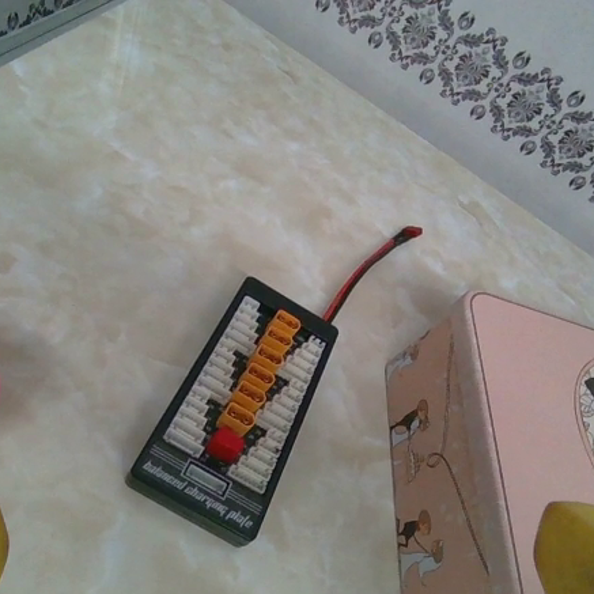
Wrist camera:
Question: Which side edge of the frame is the pink tin located at <522, 408> farthest from: right or left?
Answer: Left

Question: If the pink tin located at <522, 408> swapped spots with whatever lies at the centre of the frame, would the pink tin located at <522, 408> head left or right?
Answer: Left

